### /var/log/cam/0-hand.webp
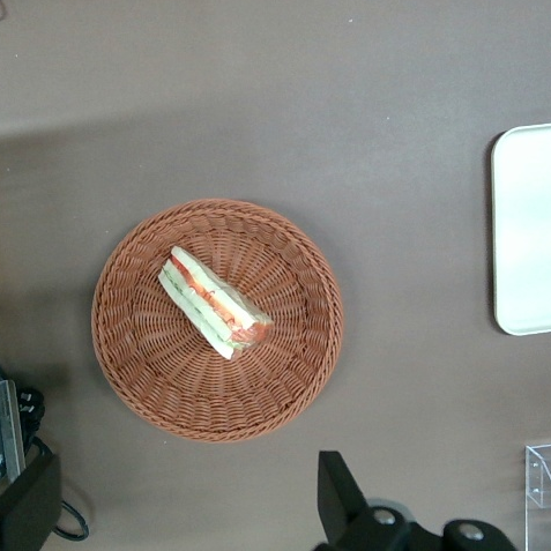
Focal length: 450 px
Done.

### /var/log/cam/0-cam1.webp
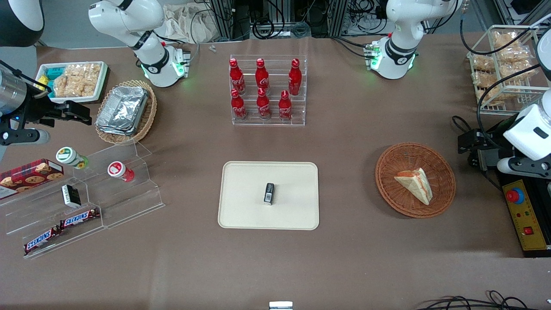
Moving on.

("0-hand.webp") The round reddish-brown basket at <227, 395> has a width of 29.1 centimeters.
